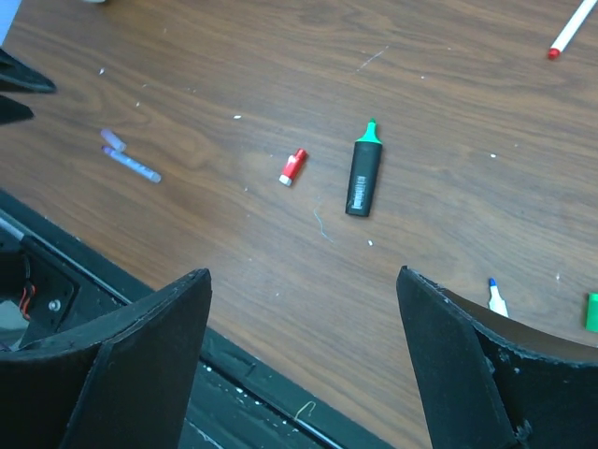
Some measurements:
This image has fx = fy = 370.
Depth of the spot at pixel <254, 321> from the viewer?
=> 39 centimeters
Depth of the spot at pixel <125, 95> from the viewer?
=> 49 centimeters
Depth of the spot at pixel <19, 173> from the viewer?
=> 53 centimeters
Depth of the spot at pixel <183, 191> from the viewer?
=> 44 centimeters
